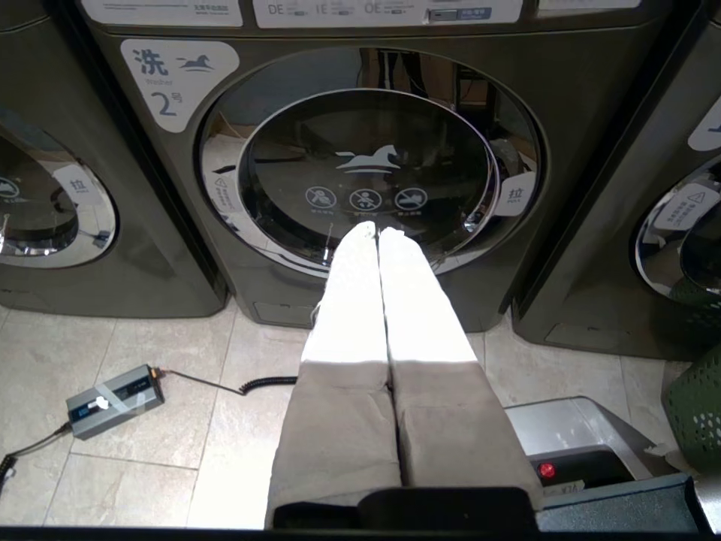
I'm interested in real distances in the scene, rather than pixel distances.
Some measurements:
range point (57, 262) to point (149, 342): 35 cm.
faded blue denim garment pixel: Not in view.
